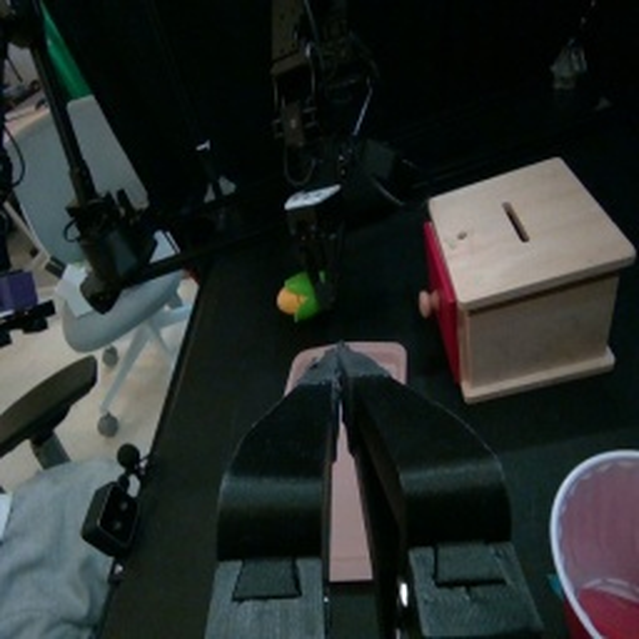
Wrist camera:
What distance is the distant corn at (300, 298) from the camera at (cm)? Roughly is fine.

Its depth is about 55 cm.

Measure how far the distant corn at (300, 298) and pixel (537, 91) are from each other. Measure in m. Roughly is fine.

Straight line: 0.65 m.

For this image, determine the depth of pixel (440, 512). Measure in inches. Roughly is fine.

It's roughly 2 in from the lens.

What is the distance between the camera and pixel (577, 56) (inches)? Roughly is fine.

It's 31 in away.

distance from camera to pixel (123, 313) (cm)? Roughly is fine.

Approximately 130 cm.

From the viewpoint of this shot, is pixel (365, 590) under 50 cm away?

Yes

